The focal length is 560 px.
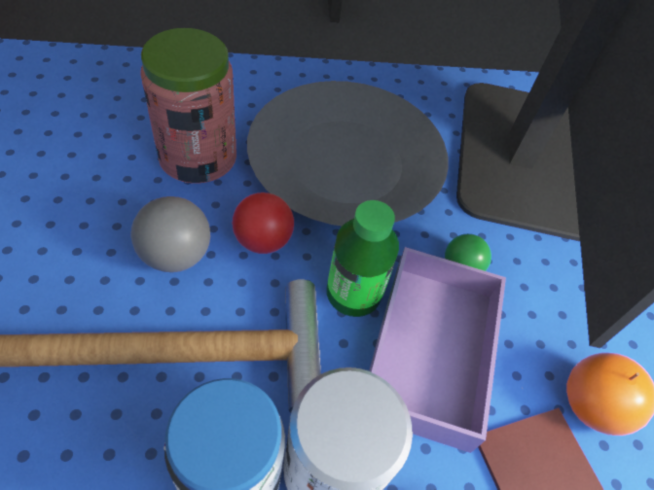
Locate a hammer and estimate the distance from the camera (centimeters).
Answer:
(152, 345), 43.7 centimeters

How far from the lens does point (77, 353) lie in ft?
1.408

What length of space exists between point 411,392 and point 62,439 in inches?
10.63

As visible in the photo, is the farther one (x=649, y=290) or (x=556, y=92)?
(x=556, y=92)

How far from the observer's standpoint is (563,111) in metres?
0.548

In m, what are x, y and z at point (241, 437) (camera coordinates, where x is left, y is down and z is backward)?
(0.048, 0.109, -0.314)

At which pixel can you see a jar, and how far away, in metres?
(190, 103), 0.477 metres

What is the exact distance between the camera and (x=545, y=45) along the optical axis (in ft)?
7.883

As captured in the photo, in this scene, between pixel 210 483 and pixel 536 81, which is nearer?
pixel 210 483

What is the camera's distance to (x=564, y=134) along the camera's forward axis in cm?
65.5

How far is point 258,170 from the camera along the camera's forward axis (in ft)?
1.822

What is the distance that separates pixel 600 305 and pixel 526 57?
2213 millimetres

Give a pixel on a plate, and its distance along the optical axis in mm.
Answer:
(346, 151), 611 mm

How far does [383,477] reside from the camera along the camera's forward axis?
1.039 ft

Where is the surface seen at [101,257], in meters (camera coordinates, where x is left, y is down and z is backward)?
(0.205, 0.011, -0.507)

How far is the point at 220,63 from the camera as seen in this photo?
1.565 feet

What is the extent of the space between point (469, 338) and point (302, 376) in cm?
15.9

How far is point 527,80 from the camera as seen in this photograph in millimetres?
725

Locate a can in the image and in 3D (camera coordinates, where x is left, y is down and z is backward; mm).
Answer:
[346,433], at (-12, 111, -328)

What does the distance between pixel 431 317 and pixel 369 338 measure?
62 millimetres

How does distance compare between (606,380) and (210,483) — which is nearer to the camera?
(210,483)
